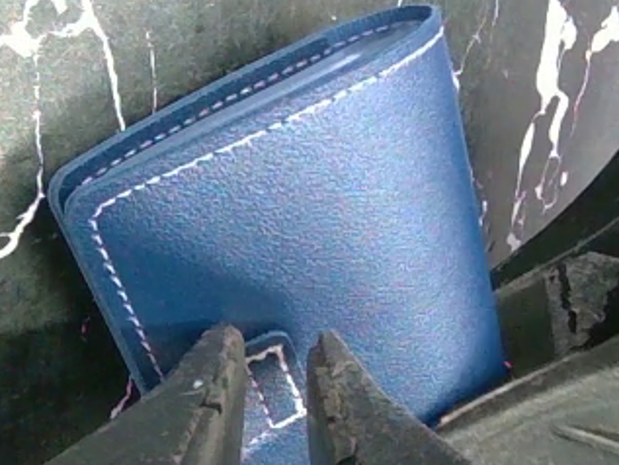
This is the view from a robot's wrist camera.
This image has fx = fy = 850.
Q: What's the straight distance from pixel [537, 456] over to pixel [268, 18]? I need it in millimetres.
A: 102 mm
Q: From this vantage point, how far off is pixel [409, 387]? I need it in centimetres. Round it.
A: 17 cm
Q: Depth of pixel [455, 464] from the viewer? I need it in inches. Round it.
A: 3 in
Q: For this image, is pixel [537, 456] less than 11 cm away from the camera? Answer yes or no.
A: no
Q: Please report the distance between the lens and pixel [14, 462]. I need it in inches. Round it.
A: 6 in
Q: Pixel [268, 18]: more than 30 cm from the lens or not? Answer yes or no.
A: no
